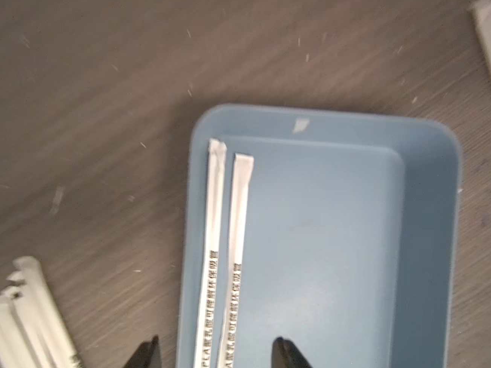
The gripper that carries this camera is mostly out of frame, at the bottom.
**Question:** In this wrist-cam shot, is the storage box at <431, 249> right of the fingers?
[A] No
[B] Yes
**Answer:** B

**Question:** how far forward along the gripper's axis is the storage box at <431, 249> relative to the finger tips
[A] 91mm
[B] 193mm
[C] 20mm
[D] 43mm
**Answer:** A

